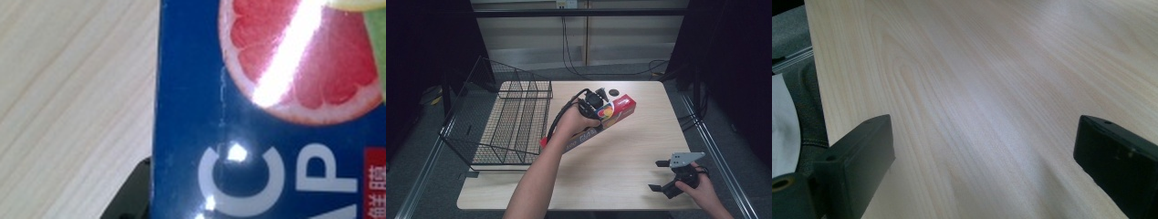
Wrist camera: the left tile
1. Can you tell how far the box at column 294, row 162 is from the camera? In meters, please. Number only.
0.070
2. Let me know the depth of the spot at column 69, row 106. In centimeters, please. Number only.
24.5
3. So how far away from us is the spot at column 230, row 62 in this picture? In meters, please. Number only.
0.076
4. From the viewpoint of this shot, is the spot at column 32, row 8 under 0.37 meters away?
yes
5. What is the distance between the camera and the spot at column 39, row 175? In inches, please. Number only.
9.4
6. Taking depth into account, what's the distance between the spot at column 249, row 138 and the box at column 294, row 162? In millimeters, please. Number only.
9
